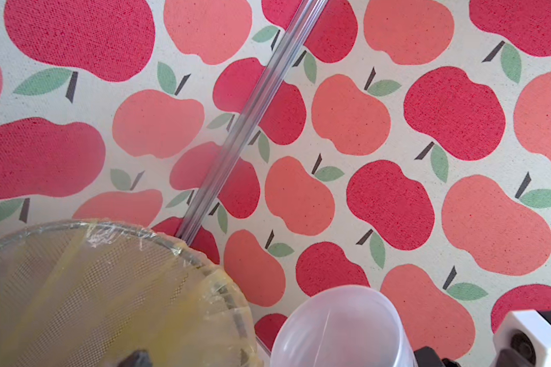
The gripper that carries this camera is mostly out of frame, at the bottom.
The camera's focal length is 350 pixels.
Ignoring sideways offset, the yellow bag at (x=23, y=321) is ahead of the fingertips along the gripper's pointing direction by 171 mm.
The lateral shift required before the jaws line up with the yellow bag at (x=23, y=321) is 286 mm left.
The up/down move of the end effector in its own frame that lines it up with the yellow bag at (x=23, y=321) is 181 mm down.
